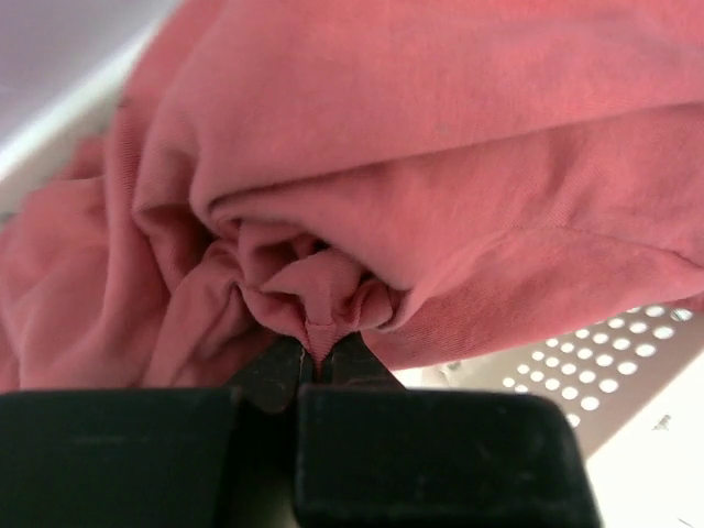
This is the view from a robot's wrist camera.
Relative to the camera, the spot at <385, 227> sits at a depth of 10.3 centimeters.
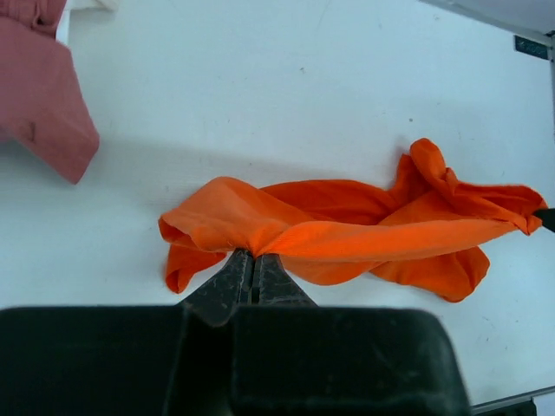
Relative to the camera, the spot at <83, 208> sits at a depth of 38.1 centimeters.
